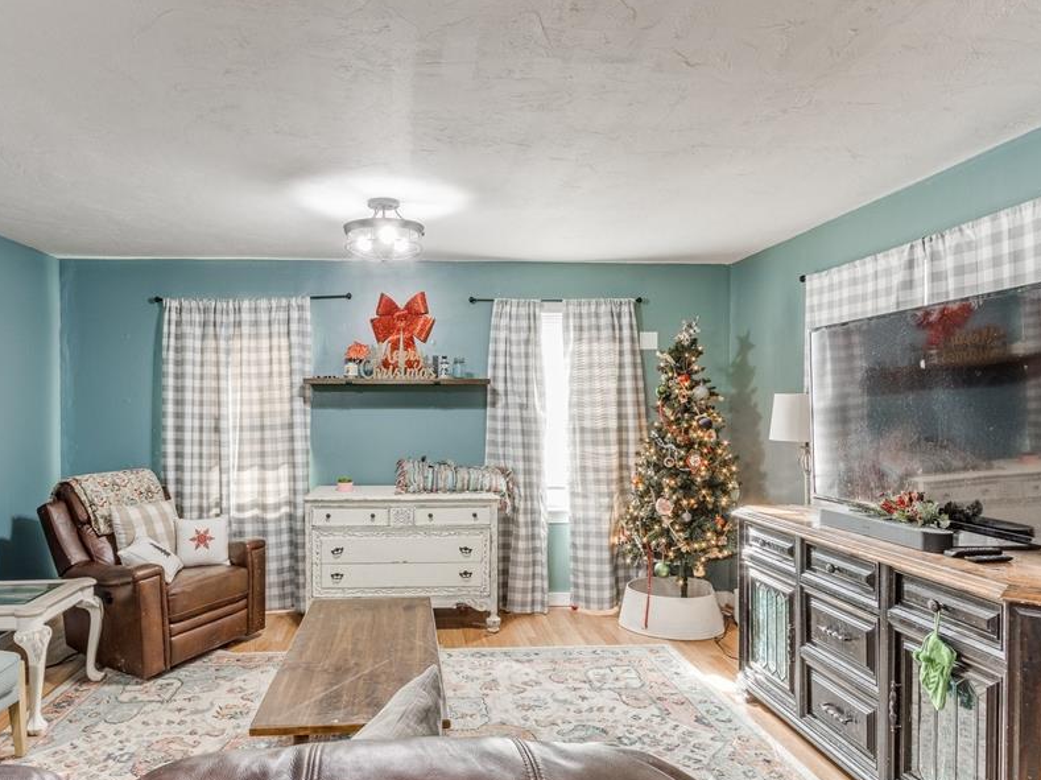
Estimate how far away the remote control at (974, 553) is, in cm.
216.8
